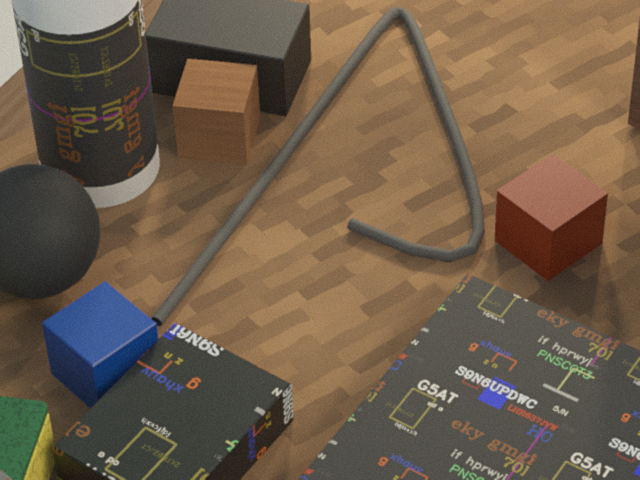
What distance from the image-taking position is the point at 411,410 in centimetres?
93.7

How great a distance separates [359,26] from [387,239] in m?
0.175

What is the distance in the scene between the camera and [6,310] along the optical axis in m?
1.015

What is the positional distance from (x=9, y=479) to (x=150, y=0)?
0.412m

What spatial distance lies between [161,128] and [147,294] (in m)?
0.122

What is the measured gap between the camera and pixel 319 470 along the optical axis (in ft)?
3.001

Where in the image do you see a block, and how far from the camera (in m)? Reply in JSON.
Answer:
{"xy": [216, 111], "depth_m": 1.059}

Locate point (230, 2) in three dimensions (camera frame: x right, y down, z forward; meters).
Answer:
(-0.049, -0.130, 1.113)

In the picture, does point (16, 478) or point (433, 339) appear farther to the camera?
point (433, 339)

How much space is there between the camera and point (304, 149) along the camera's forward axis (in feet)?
3.579

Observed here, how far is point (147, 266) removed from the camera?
3.392 feet

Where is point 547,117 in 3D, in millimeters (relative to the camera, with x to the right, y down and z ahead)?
(123, -66, 1104)

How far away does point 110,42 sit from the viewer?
0.990m

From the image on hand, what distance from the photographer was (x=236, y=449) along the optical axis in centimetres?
92.0

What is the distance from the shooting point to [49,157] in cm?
105.0

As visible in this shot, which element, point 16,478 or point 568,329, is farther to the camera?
point 568,329

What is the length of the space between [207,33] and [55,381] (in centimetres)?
22.2

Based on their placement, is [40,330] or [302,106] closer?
[40,330]
